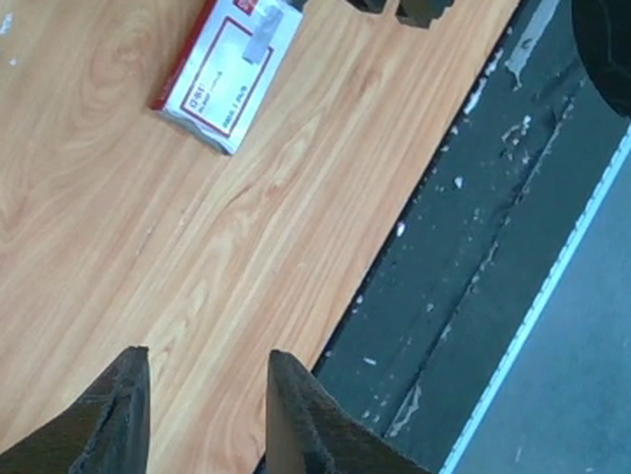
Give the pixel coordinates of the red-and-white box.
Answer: [228, 69]
